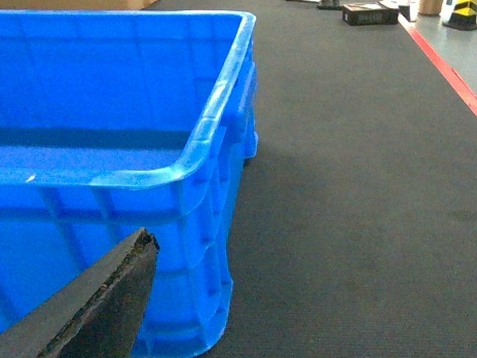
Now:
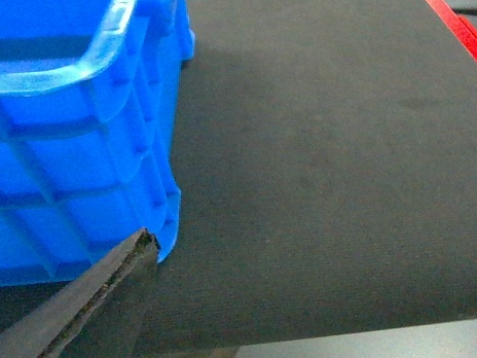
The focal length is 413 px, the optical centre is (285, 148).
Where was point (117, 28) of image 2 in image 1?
[205, 138]
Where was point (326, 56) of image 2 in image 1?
[377, 163]
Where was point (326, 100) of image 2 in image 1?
[375, 205]
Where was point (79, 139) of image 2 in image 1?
[161, 227]
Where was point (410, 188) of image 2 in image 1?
[457, 302]
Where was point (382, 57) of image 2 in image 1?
[432, 167]
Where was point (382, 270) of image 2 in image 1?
out of view
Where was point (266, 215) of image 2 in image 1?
[312, 314]
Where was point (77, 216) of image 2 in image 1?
hidden
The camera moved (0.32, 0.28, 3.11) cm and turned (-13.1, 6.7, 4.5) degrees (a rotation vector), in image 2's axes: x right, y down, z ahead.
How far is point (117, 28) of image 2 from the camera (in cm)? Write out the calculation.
Match in image 1: (205, 138)
Lens distortion: small
Without the rotation = (205, 138) rotated by (13.1, -6.7, -4.5) degrees = (146, 48)
Parallax in x = 146 - 117 = 29 px
Pixels from centre = 146 - 285 = -139 px
Depth = (focal length · move right - pixels from centre · move ahead) / parallax = (413 · 0.32 - (-139) · 3.11) / 29 = (132.16 - (-432.29)) / 29 = 564.45 / 29 = 19.5 cm
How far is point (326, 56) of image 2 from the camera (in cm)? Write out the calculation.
Match in image 1: (377, 163)
Lens distortion: small
Without the rotation = (377, 163) rotated by (13.1, -6.7, -4.5) degrees = (326, 63)
Parallax in y = 63 - 56 = 7 px, too small to triangulate
Estimated depth ≈ 49.5 cm
